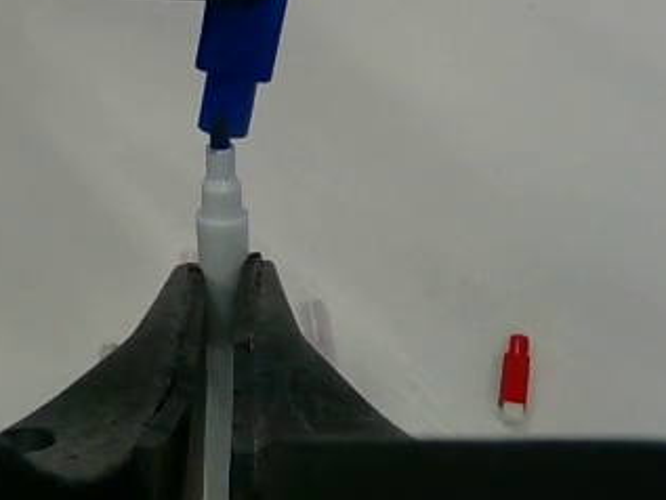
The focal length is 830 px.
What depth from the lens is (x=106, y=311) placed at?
1.465ft

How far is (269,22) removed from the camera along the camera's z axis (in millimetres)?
130

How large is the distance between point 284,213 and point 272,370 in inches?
14.35

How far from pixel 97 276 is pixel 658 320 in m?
0.288

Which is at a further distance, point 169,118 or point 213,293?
point 169,118

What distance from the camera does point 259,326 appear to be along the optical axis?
0.110 metres

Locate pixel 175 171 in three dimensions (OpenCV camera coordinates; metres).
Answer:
(-0.092, -0.046, 0.478)

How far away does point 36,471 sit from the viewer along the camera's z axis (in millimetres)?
41

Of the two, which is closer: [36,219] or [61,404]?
[61,404]

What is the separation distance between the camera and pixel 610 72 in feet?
1.530

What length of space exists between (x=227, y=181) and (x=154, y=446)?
2.76 inches

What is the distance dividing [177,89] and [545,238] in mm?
233

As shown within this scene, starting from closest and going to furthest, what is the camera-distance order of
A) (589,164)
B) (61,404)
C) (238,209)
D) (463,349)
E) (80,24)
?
(61,404) → (238,209) → (463,349) → (589,164) → (80,24)

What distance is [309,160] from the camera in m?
0.469

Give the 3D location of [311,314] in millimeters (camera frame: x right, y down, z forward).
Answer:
(-12, 32, 432)

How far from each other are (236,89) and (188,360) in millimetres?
53

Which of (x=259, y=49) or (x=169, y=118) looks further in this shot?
(x=169, y=118)

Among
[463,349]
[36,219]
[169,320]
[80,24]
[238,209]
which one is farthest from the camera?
[80,24]

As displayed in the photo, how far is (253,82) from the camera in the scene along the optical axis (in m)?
0.134

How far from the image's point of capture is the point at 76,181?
0.483 m

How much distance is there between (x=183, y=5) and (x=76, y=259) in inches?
7.32

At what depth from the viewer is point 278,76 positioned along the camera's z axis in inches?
19.49

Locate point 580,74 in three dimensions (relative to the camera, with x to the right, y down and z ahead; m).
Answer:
(0.137, -0.098, 0.468)
